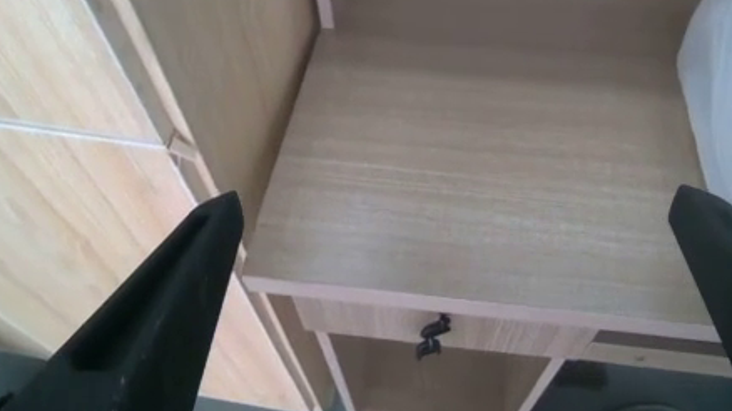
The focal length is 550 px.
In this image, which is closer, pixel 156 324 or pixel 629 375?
pixel 156 324

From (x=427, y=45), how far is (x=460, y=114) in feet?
0.348

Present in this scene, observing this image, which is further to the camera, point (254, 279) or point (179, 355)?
point (254, 279)

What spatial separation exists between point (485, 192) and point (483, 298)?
0.104 m

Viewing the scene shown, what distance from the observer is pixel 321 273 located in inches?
17.63

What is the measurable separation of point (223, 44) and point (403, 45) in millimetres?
231

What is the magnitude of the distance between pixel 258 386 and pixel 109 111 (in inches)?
23.96

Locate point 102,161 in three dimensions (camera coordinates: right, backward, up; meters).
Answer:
(-0.196, -0.427, 0.032)

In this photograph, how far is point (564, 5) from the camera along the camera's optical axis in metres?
0.638

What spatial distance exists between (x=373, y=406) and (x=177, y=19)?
739mm

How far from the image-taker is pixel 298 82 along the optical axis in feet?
1.978

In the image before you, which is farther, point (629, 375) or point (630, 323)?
point (629, 375)

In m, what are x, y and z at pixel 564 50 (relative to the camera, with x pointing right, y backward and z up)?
(0.213, -0.594, 0.166)

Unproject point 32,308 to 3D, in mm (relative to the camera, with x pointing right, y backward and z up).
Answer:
(-442, -758, -138)

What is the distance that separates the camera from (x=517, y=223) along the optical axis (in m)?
0.468

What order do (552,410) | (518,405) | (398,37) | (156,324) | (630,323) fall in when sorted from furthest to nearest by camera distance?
(552,410) > (518,405) > (398,37) > (630,323) > (156,324)

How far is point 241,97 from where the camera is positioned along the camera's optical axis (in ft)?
1.577

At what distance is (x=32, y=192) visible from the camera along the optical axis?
49.1cm

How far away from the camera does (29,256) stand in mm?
611

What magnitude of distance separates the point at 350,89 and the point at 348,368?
400 mm

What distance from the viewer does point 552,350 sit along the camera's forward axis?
52.7 centimetres

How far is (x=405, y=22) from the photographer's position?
2.064 ft

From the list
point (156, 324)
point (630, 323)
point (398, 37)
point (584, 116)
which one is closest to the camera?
point (156, 324)
